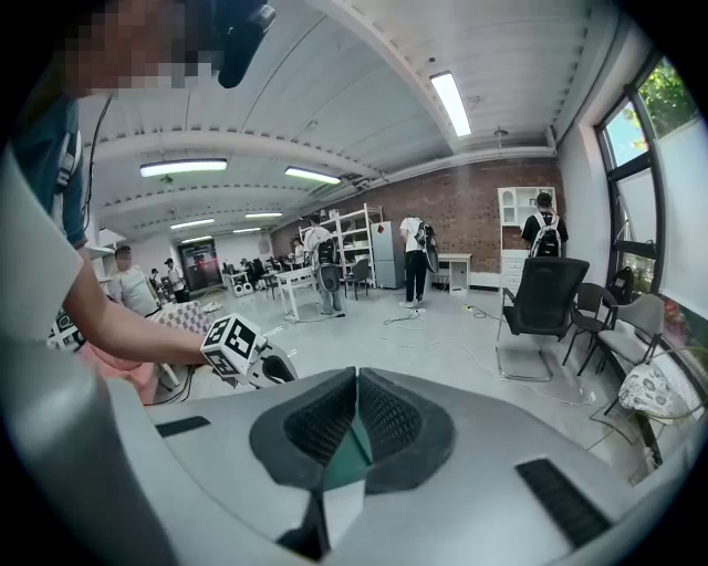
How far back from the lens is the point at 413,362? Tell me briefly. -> The z-distance from the camera to the point at 413,362 is 1.586 m.
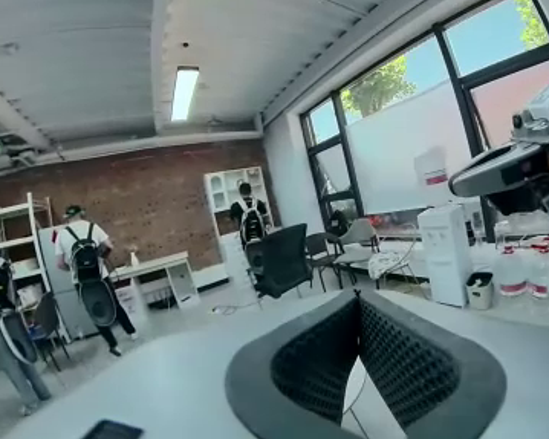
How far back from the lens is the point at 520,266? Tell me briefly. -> The z-distance from the camera to the point at 520,266 is 1.097 m.
